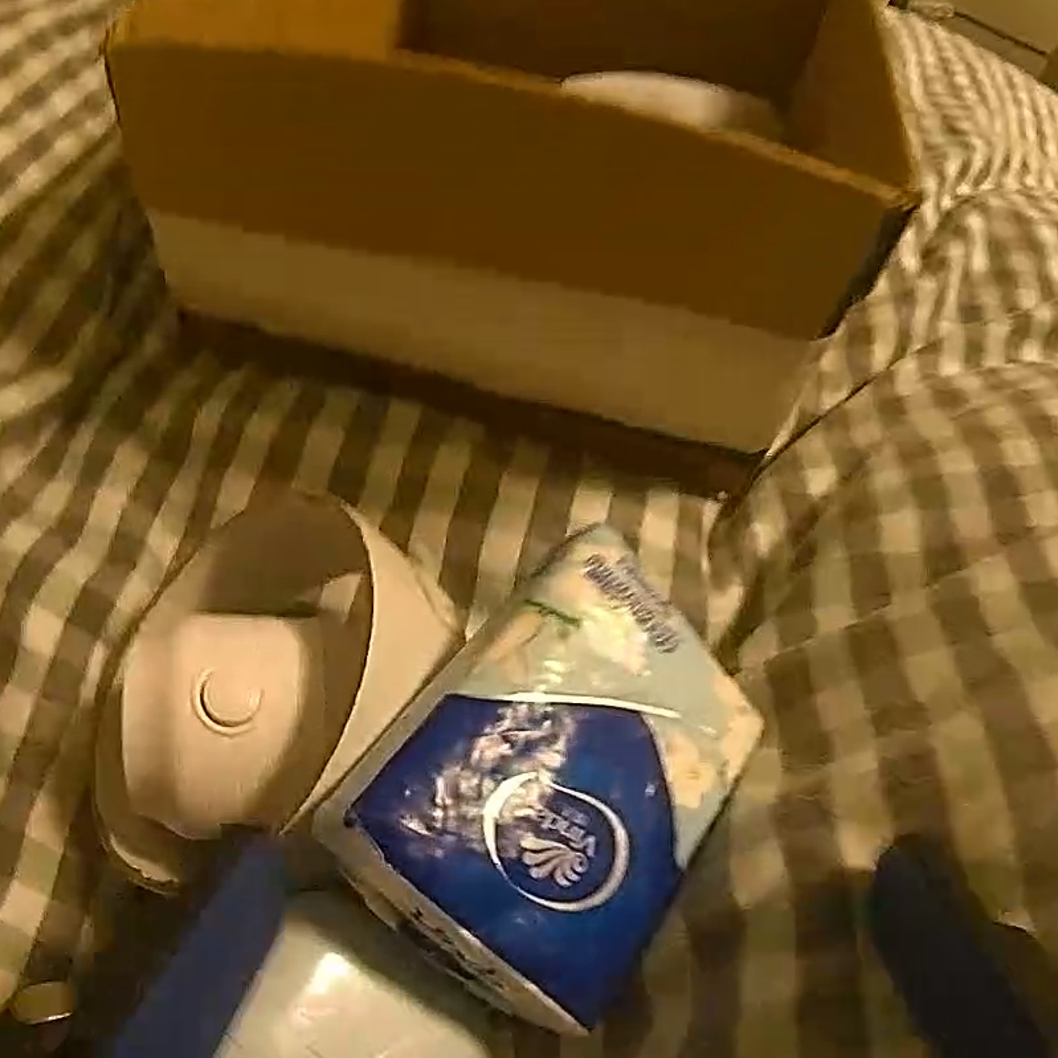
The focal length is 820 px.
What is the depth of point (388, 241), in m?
0.170
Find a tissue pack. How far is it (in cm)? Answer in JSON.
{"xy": [532, 813], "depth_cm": 11.8}
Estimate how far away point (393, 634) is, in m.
0.134
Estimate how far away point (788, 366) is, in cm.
18.0
